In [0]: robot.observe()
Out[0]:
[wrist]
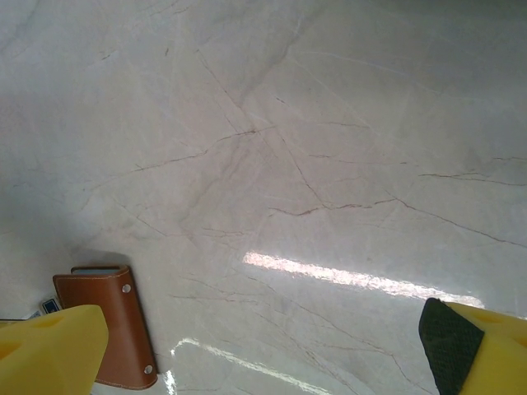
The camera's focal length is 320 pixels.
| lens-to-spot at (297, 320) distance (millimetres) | 197 |
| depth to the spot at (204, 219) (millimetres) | 214 |
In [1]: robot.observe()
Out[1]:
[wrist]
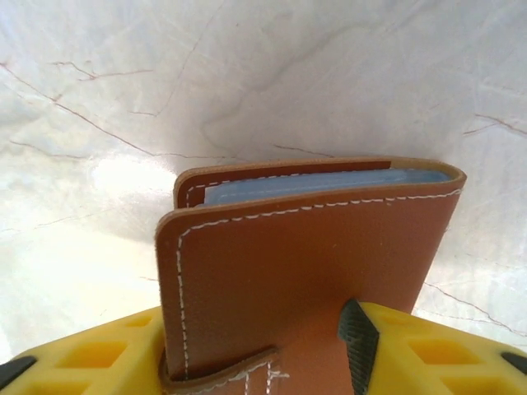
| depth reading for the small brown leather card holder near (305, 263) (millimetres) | 74 |
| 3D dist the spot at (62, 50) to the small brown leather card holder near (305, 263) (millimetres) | 82 |
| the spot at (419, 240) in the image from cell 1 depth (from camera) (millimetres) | 84 |
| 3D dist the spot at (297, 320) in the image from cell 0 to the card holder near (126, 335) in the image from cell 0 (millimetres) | 149 |
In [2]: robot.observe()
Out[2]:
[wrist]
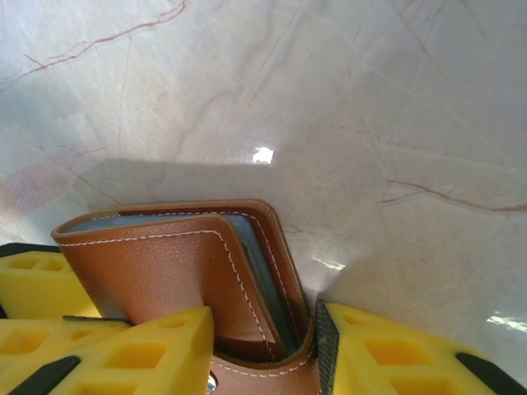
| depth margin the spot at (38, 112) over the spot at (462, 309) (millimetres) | 42 |
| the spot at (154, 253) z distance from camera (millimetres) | 85 |
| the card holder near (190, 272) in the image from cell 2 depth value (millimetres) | 84 |
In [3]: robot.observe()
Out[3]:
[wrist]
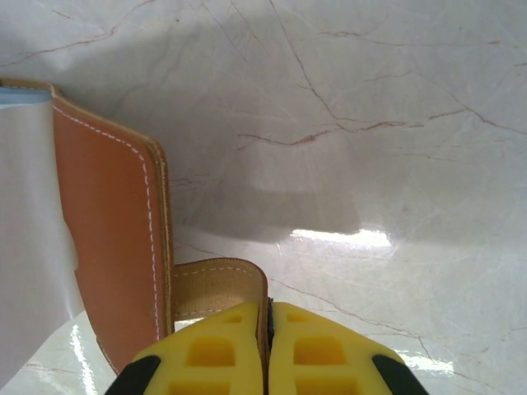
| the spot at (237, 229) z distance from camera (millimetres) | 123 |
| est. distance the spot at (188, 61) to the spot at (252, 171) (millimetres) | 41 |
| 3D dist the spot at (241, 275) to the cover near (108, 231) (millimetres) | 43 |
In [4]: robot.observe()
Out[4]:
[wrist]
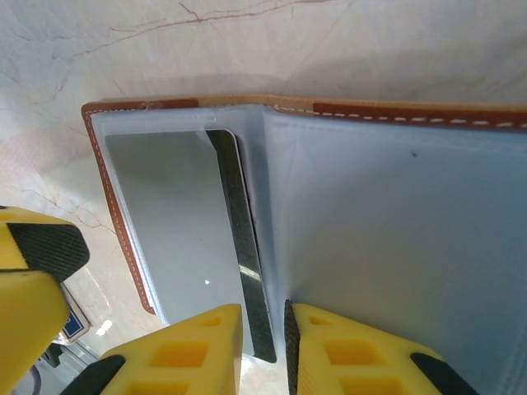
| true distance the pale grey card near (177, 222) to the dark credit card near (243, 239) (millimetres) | 26 |
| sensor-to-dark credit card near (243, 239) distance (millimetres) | 96 |
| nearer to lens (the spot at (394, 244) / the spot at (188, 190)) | spot at (394, 244) |
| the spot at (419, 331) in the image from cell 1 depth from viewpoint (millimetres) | 71 |
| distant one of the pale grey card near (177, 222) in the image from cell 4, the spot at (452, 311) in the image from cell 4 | pale grey card near (177, 222) in the image from cell 4 |
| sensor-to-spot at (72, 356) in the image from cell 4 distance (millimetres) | 309 |
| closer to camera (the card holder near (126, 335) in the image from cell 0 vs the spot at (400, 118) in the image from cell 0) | spot at (400, 118) in the image from cell 0 |
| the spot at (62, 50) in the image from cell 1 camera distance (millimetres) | 84 |
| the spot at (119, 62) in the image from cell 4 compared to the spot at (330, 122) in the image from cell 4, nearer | spot at (330, 122) in the image from cell 4 |
